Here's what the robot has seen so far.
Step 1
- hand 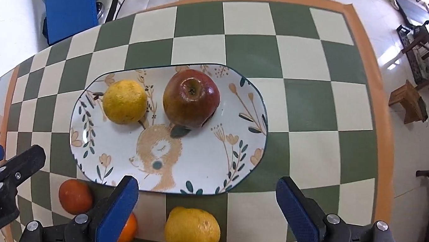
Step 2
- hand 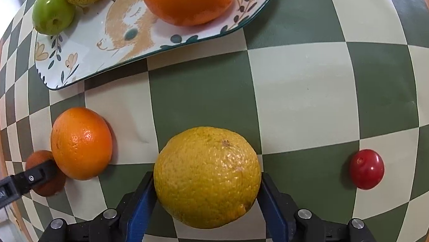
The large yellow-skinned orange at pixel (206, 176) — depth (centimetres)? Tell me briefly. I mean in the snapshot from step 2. I'd estimate 8.3 cm.
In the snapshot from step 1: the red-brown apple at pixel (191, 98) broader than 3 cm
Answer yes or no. Yes.
